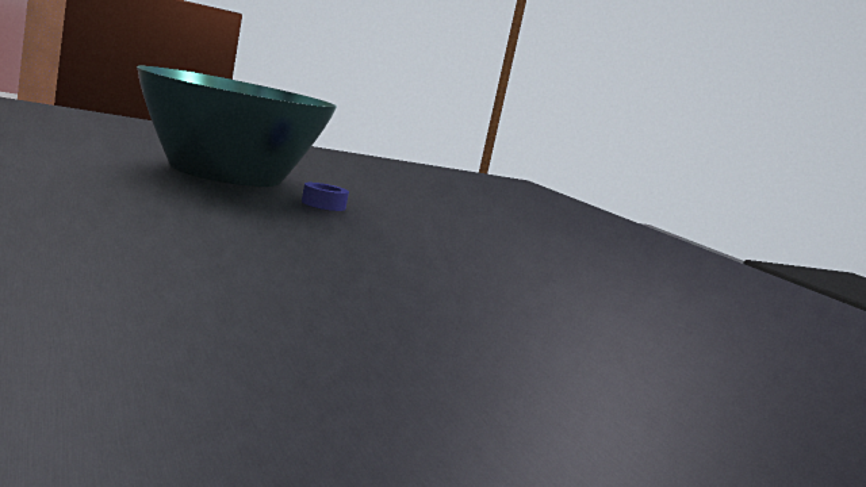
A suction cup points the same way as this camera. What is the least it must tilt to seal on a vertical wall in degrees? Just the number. 11
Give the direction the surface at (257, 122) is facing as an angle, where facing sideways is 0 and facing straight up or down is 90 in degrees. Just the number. 23
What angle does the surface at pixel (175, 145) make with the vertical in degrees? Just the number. 29
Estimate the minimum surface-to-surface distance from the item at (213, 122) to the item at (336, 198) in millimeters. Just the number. 40
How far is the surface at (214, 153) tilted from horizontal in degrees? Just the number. 62
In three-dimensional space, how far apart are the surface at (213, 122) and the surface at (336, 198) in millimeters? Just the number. 145
